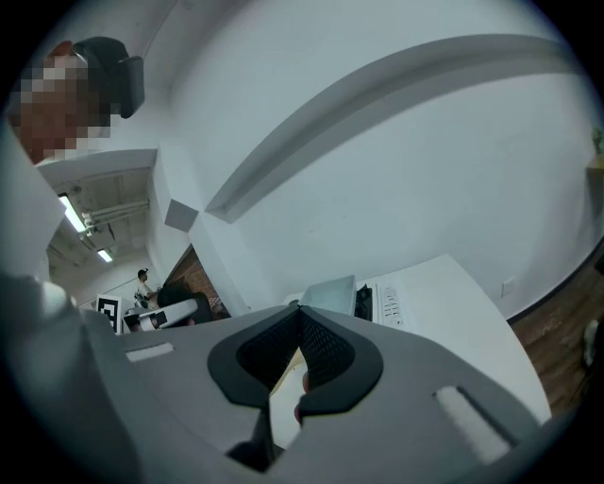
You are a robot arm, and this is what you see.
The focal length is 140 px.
Estimate how far from the lens the stove at pixel (389,301) is.
The depth of the stove at pixel (389,301) is 30.5 cm.
Distance of the pan at pixel (330,293) from camera < 80 cm?
yep
Need depth of point (207,278) from the camera.
The camera sees point (207,278) at a depth of 163.7 cm.
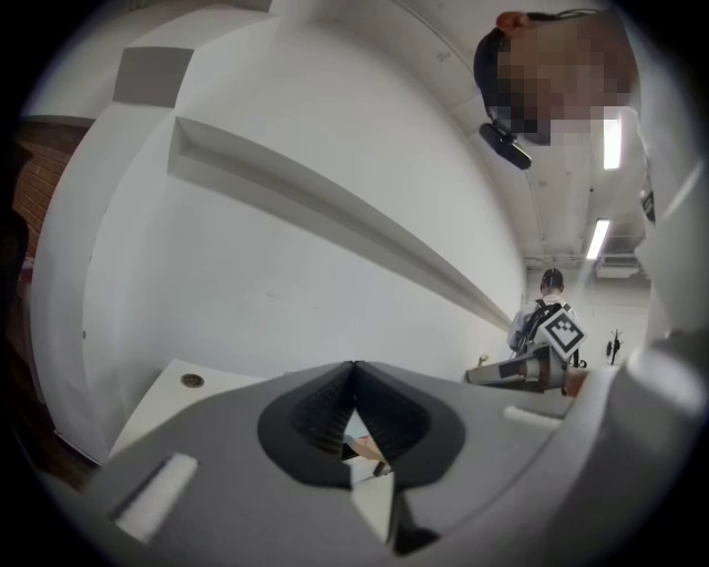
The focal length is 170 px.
Estimate how far from the lens point (321,223) is.
The depth of point (321,223) is 66.0 cm.
Distance of point (485,182) from camera < 54 cm?
nope
Need depth of point (463,239) from the camera.
The camera sees point (463,239) at a depth of 93.1 cm.
